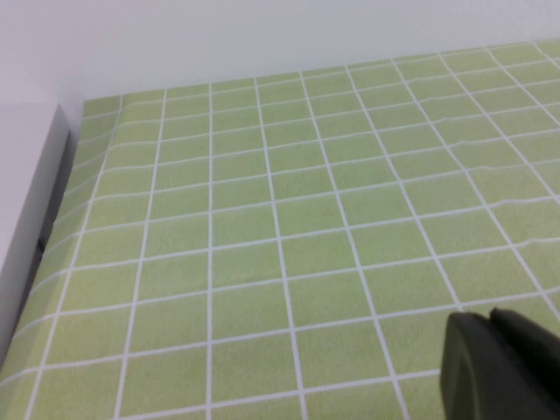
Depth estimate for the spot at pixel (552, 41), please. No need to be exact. Roughly 58 cm.
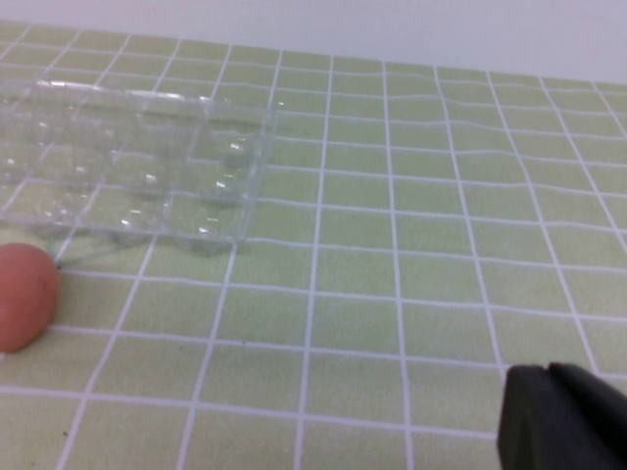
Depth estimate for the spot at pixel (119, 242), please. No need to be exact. Roughly 35 cm.
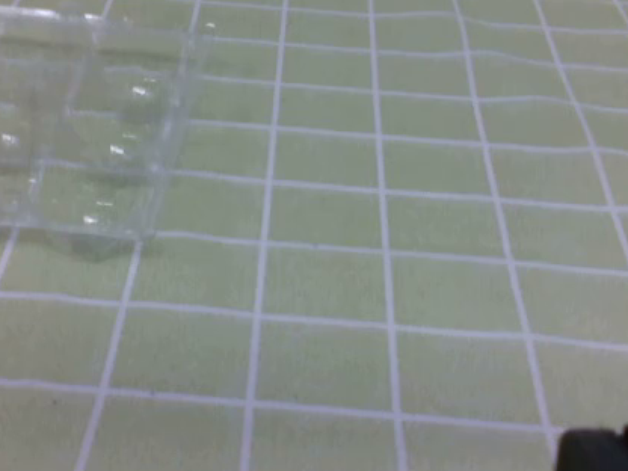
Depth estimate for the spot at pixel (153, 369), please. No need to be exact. Roughly 30 cm.
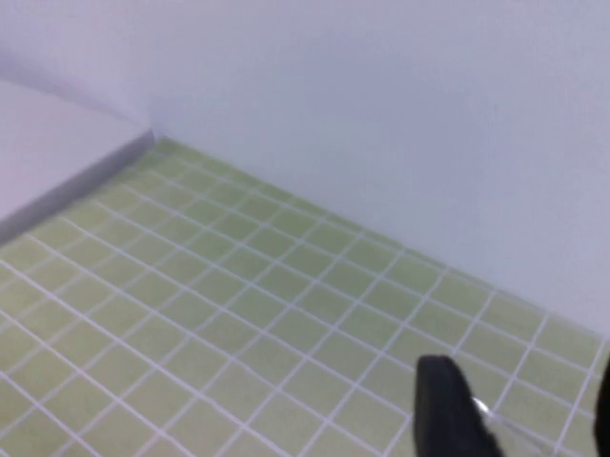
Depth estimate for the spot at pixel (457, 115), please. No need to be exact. Roughly 45 cm.
